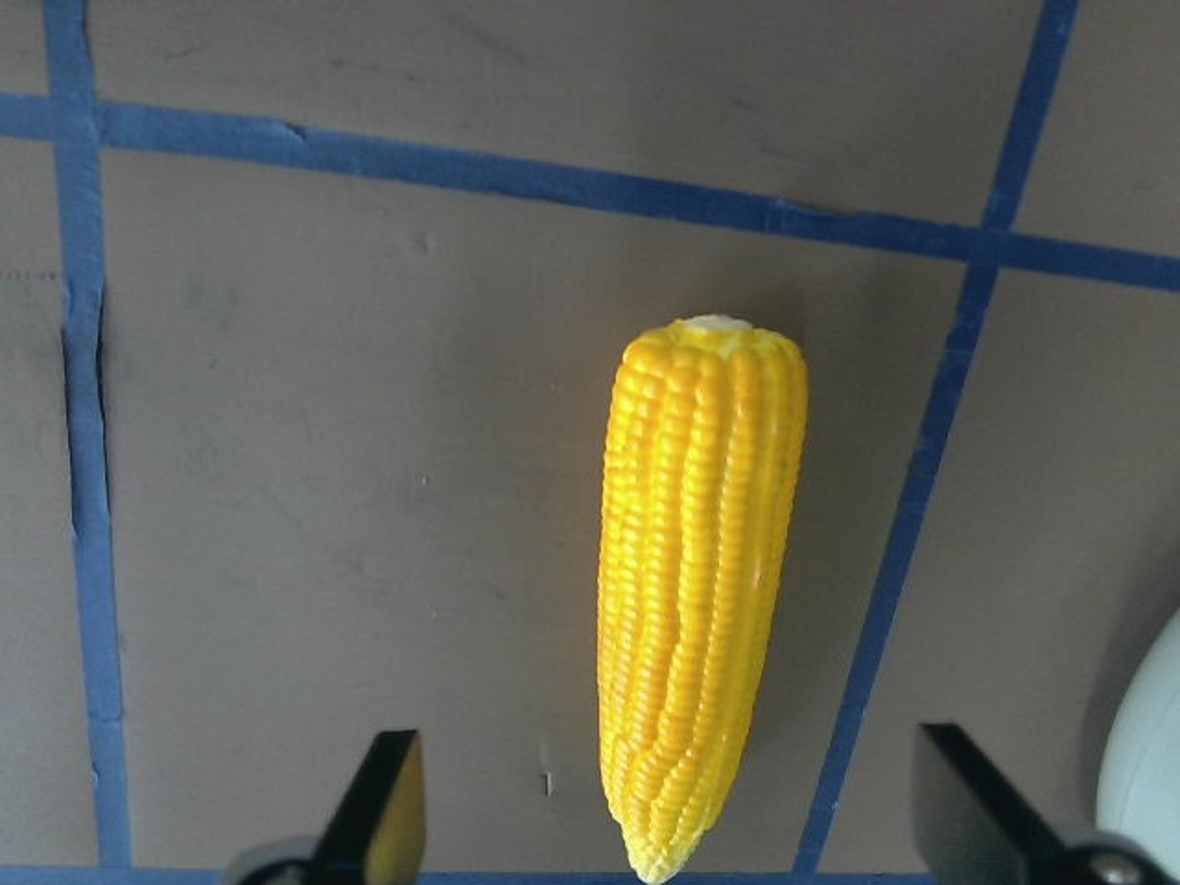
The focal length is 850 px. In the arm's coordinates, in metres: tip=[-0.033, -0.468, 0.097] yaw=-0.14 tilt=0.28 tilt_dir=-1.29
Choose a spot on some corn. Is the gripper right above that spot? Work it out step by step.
Corn: pixel (710, 388)
Where the gripper would land: (610, 567)
Offset right in the picture: about 0.023 m
Offset up in the picture: about 0.052 m
Picture right, in the arm's axes = (cos(yaw), sin(yaw)) = (cos(-0.14), sin(-0.14)) = (0.990, -0.140)
Picture up, in the arm's axes = (-sin(yaw), cos(yaw)) = (0.140, 0.990)
Move = offset right * picture right + offset up * picture up = 0.023 * (0.990, -0.140) + 0.052 * (0.140, 0.990) = (0.030, 0.048) m
New position = tip + move = (-0.033, -0.468) + (0.030, 0.048) = (-0.003, -0.420) m
Length of the move = sqrt(0.030^2 + 0.048^2) = 0.057 m
Lined up (within 0.02 m)? 0.057 >= 0.02, so no
